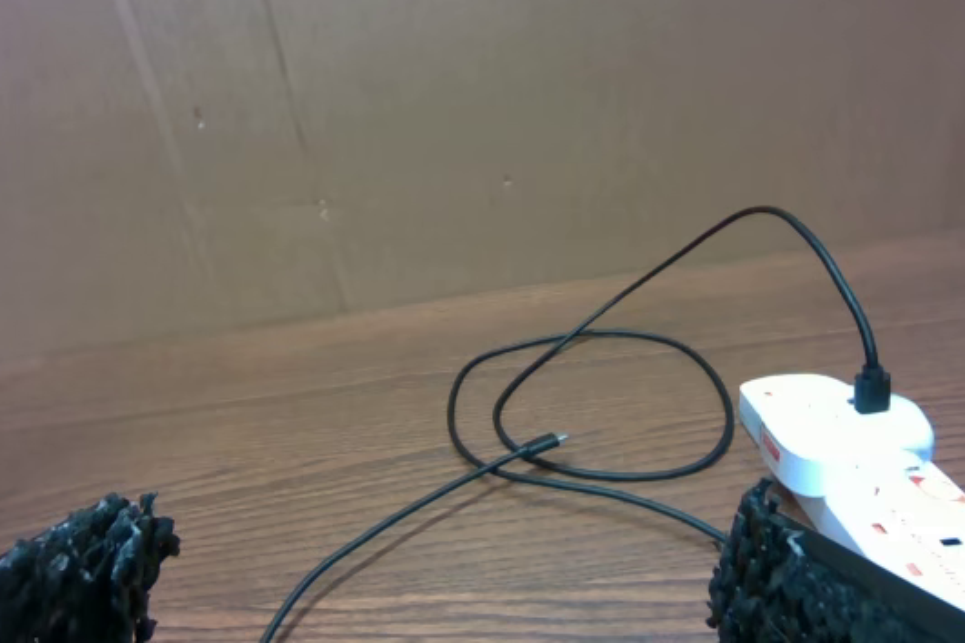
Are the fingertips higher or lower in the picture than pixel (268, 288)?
Lower
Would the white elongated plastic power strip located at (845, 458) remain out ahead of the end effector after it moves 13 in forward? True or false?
False
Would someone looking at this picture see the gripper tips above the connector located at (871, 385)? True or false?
False
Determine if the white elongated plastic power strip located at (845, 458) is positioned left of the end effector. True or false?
False
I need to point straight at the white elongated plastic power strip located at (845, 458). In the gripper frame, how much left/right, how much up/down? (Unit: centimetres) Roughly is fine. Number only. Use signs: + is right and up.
[18, -10]
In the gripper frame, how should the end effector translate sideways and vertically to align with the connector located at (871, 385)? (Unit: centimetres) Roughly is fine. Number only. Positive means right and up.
[20, -7]
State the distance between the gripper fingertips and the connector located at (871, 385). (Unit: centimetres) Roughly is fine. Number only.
27
